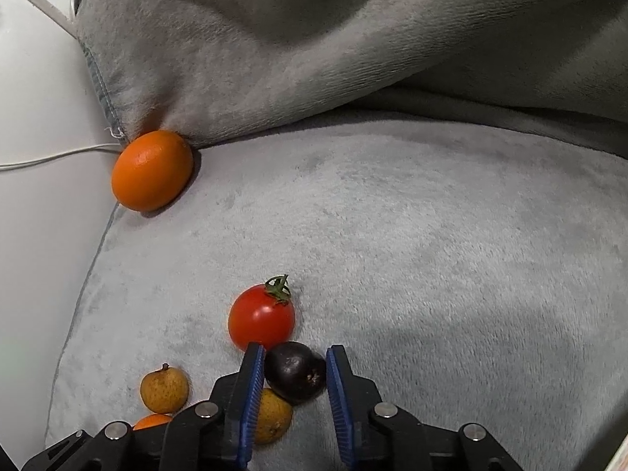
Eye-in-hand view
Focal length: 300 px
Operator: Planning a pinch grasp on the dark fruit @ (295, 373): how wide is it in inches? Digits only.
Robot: 1.1
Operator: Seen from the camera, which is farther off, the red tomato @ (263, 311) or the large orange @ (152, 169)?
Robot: large orange
